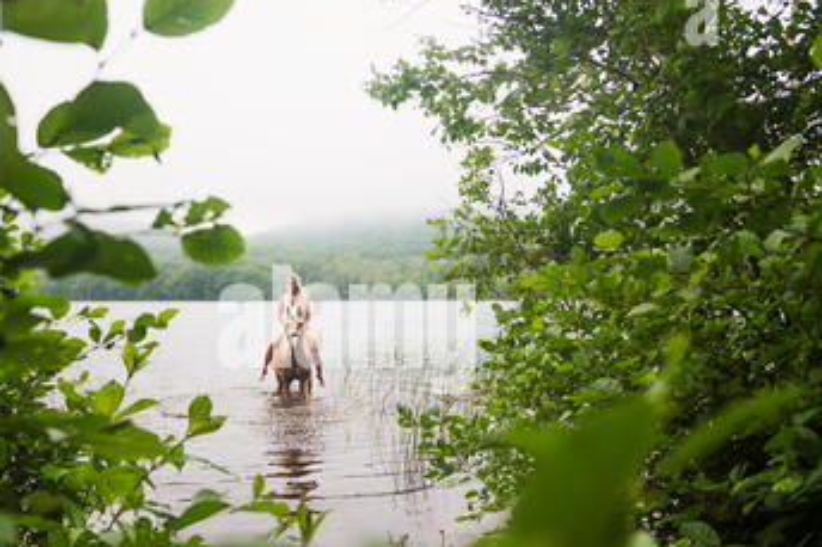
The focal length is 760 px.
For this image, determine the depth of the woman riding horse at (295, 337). Roughly 4795 millimeters.
